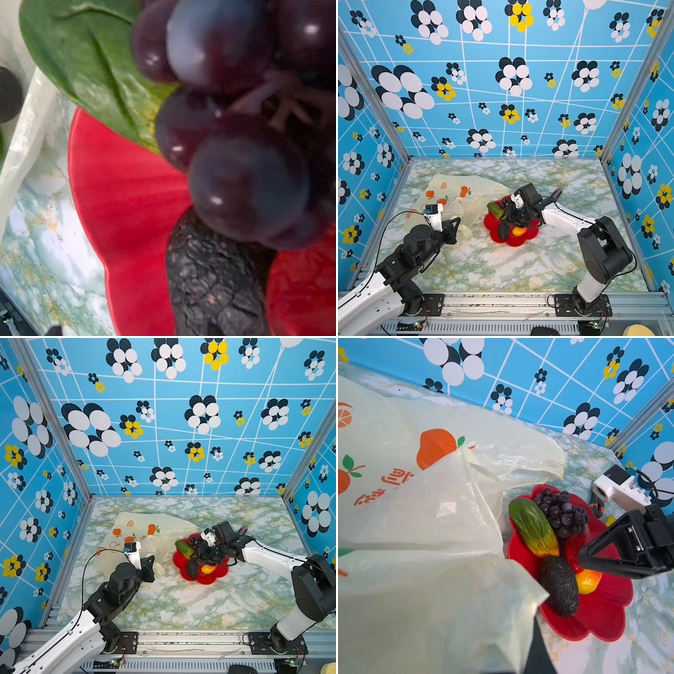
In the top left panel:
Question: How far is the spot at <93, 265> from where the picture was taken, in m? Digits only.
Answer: 0.27

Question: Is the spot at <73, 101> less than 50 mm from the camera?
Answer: Nope.

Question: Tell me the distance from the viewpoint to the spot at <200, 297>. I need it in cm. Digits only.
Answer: 12

